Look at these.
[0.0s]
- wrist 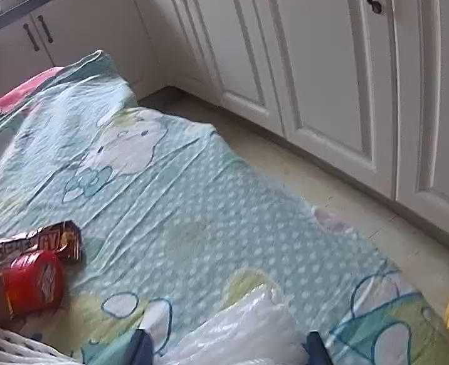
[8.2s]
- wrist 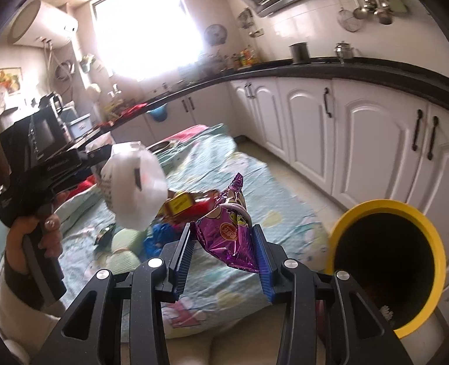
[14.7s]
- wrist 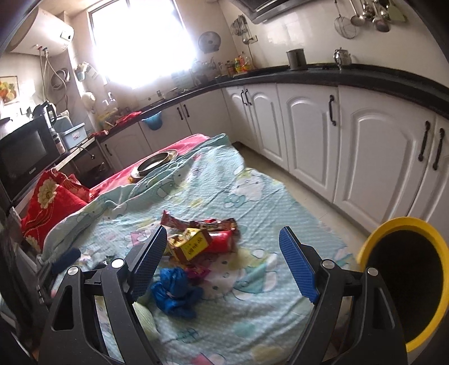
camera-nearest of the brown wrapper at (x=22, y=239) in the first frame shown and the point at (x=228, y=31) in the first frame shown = The brown wrapper at (x=22, y=239) in the first frame shown
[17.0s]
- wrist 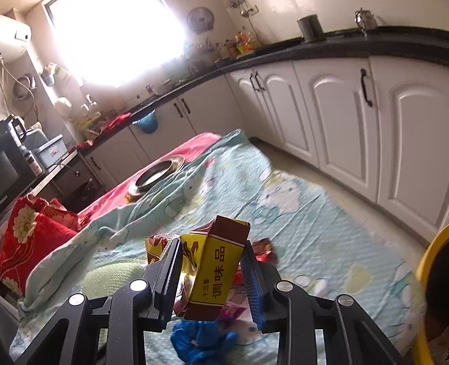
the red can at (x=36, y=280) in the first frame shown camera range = 17.9 centimetres
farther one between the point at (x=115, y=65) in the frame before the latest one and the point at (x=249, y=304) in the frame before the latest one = The point at (x=115, y=65) in the frame before the latest one
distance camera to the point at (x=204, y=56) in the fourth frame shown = 179.2 centimetres
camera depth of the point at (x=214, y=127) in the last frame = 163.6 centimetres
